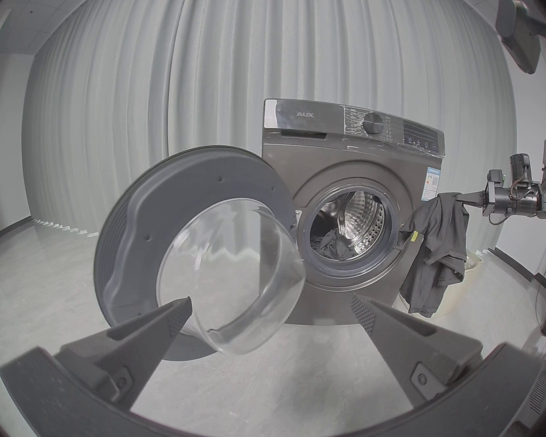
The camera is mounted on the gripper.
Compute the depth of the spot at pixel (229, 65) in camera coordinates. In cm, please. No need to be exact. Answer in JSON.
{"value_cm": 73}
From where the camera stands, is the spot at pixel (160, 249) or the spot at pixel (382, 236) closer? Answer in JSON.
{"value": "spot at pixel (160, 249)"}
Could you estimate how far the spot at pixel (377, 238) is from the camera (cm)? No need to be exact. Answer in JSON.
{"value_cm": 59}
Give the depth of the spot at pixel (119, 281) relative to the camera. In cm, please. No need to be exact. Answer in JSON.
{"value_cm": 16}
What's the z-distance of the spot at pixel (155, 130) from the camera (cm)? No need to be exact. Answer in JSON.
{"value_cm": 85}
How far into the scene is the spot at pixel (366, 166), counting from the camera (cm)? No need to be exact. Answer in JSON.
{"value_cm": 44}
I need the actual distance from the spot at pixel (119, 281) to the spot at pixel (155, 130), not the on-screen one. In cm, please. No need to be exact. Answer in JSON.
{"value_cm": 108}
